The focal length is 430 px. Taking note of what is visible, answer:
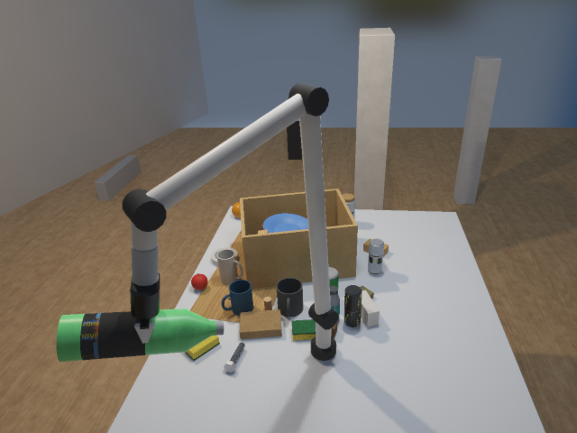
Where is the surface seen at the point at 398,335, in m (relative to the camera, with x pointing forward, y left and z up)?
(1.325, -0.341, -0.366)

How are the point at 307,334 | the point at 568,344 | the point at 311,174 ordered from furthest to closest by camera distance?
the point at 568,344 > the point at 307,334 > the point at 311,174

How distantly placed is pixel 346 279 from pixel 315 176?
2.337ft

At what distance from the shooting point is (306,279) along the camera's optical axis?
156.3 cm

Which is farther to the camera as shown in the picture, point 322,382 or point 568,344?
point 568,344

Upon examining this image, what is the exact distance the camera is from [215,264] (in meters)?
1.683

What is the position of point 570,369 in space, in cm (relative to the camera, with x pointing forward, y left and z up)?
(225.5, -148.2, -80.4)

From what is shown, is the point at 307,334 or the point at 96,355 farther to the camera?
the point at 307,334

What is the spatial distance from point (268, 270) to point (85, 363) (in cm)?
156.0

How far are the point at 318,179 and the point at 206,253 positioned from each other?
929 mm

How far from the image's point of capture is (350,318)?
1343mm

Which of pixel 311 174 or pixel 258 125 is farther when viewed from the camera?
pixel 311 174

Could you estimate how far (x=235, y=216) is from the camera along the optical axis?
2000 mm

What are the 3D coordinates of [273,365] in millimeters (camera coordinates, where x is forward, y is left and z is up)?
(1243, 43, -433)

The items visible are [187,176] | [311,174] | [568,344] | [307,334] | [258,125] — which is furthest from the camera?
[568,344]

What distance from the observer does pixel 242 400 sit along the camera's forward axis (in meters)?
1.147

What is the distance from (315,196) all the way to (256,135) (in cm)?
23.2

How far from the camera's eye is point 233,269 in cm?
155.5

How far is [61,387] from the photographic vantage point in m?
2.303

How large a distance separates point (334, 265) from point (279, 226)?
260 millimetres

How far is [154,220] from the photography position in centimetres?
75.0

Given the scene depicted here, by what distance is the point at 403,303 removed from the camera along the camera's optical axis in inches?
57.06

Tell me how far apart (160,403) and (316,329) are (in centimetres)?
46.5
